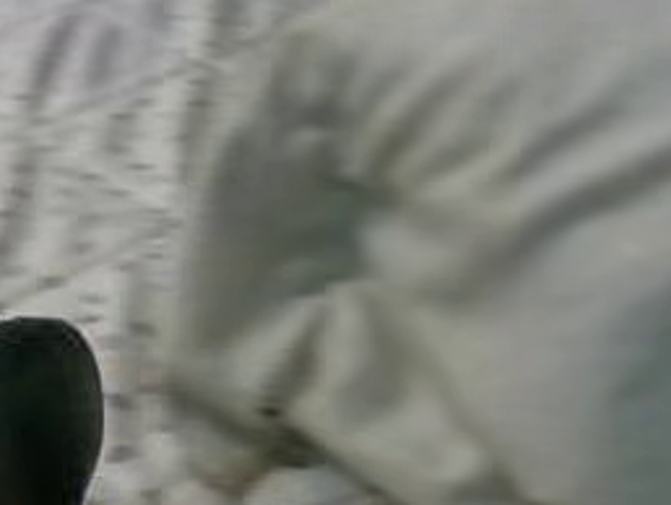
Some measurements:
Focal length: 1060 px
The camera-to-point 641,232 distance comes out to 0.230 m.
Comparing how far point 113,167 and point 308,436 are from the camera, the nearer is point 308,436.
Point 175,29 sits 0.541 m from the camera.
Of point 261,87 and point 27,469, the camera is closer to point 27,469.
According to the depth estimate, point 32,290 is 0.355 m from the camera.
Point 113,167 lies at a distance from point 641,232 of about 0.251 m.
